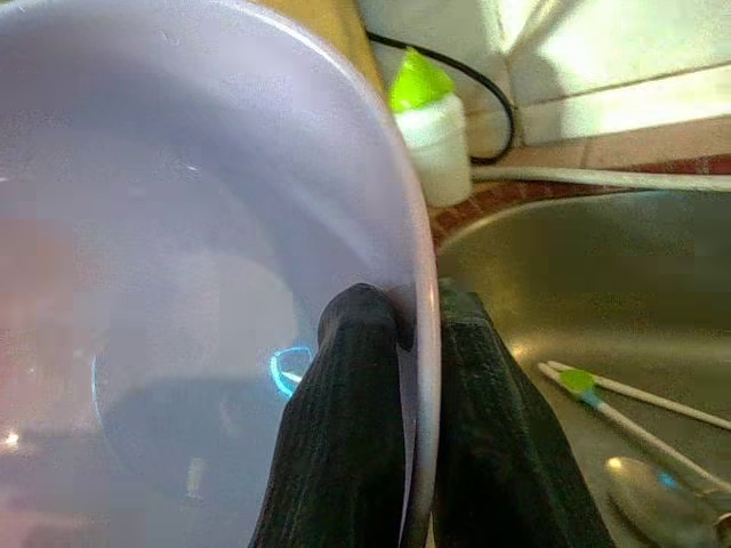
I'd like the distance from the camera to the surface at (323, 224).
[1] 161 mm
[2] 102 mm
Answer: [2]
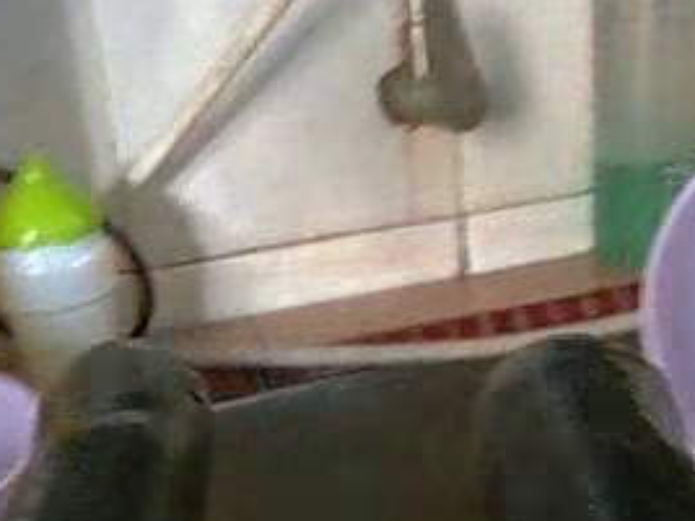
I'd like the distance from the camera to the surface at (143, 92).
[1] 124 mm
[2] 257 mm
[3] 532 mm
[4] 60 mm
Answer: [3]
